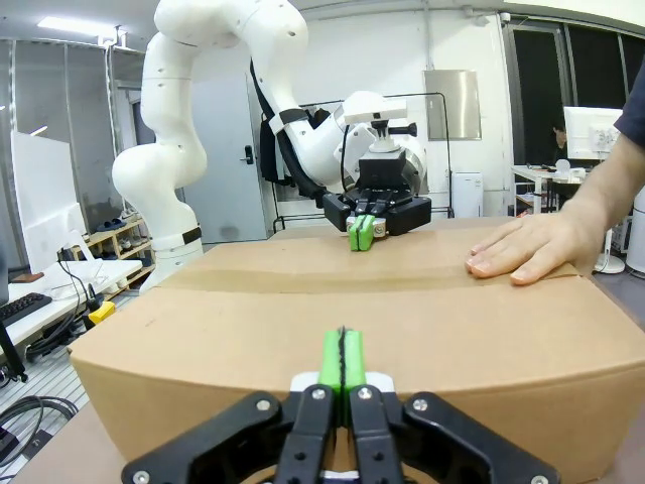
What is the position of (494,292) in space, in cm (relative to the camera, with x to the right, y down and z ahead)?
(11.1, 2.7, 21.3)

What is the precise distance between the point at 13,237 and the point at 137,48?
240.0 centimetres

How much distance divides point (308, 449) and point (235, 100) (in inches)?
158.35

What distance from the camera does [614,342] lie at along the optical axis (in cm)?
12.7

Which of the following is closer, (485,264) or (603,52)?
(485,264)

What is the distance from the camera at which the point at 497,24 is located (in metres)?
3.127

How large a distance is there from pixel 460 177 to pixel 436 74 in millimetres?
1157

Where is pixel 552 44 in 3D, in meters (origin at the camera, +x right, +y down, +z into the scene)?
(2.683, -2.389, 3.069)

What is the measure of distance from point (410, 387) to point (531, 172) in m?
3.055

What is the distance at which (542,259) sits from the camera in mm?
222

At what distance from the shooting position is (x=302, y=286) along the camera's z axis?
25.9 cm

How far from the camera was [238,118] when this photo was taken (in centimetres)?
367.1

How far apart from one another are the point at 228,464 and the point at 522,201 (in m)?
3.276

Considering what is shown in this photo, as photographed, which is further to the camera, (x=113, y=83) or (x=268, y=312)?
(x=113, y=83)

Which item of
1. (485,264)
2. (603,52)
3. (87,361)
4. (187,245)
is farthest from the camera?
(603,52)

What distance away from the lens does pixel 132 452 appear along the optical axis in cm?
18.5

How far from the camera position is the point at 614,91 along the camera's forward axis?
3.047m

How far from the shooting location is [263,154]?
12.578 ft

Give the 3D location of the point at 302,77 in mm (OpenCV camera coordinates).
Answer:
(-215, -1928, 3690)

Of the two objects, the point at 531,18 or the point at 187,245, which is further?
the point at 531,18

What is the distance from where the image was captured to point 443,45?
10.910 feet

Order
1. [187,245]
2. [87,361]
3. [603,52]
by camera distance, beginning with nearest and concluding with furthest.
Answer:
1. [87,361]
2. [187,245]
3. [603,52]

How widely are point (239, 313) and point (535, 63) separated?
14.532 ft
